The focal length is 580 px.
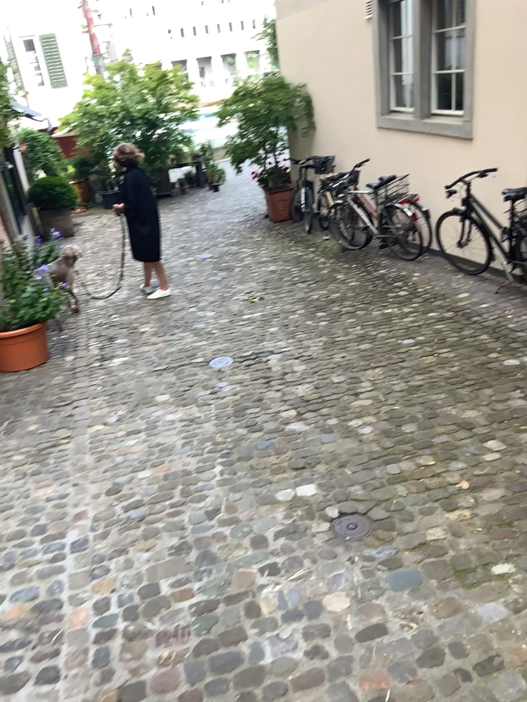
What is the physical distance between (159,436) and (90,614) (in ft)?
4.42

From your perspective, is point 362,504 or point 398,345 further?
point 398,345

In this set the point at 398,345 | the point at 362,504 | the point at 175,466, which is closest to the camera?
the point at 362,504

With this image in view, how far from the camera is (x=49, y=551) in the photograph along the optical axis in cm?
269

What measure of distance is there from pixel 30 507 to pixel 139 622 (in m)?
1.09

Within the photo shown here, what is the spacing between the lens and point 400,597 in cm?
219

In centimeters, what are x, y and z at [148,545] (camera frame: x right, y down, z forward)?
(-52, 92, 264)

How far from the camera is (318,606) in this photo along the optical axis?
2.21 metres

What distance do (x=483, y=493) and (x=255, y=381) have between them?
72.5 inches

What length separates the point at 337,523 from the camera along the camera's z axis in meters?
2.63

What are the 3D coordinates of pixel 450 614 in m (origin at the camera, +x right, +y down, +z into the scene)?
(0.67, 0.97, 2.09)

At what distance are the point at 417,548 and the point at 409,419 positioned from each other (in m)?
1.08

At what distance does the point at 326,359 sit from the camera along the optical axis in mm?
4309

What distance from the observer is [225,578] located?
2393mm

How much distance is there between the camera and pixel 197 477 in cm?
311

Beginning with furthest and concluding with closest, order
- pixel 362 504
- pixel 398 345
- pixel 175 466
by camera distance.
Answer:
1. pixel 398 345
2. pixel 175 466
3. pixel 362 504

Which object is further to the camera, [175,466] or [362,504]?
[175,466]

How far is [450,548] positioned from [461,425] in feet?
3.33

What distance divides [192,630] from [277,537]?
57 centimetres

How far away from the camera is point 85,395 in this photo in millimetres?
4219

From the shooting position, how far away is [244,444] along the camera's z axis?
11.1 feet

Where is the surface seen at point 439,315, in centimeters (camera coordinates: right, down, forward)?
(148, -23, 488)
